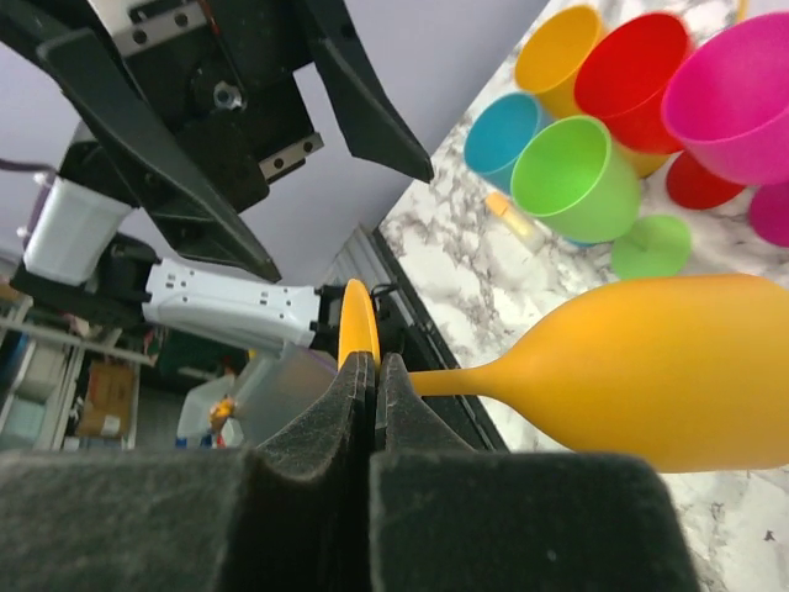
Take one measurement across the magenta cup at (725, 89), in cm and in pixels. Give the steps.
Physical size ≈ 9.1 cm
Opposite edges: (725, 31), (725, 179)
Size in the image = 179 - 31 = 148 px
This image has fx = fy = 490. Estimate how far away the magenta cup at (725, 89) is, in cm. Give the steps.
Distance = focal length * physical size / size in the image = 490 * 9.1 / 148 = 30.1 cm
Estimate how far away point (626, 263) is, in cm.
47.3
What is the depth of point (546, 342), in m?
0.174
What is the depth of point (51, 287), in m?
0.473
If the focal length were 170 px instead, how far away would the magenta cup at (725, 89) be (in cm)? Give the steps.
Distance = focal length * physical size / size in the image = 170 * 9.1 / 148 = 10.5 cm
